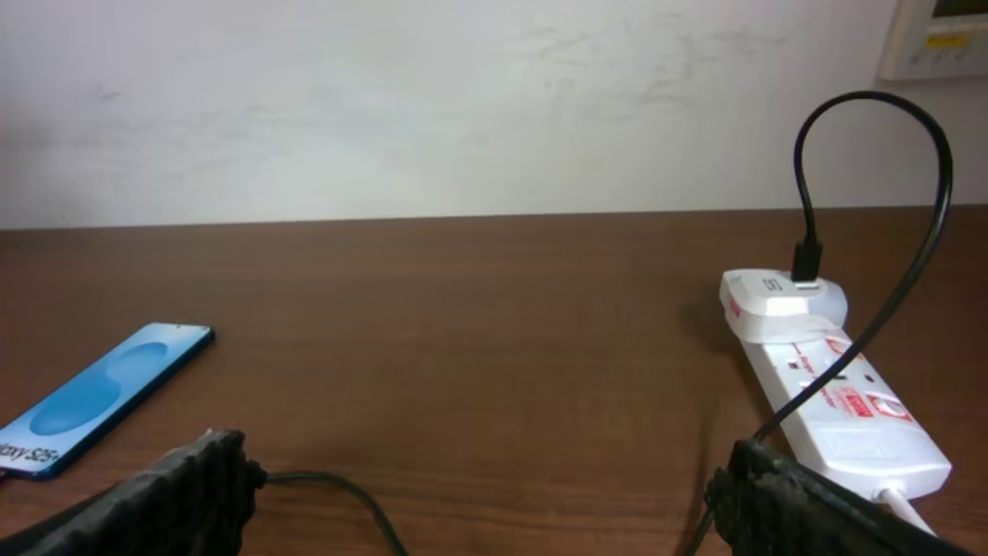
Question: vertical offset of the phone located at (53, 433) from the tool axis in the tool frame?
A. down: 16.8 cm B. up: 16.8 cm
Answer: A

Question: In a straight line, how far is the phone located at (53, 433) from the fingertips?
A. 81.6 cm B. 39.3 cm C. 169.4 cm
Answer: B

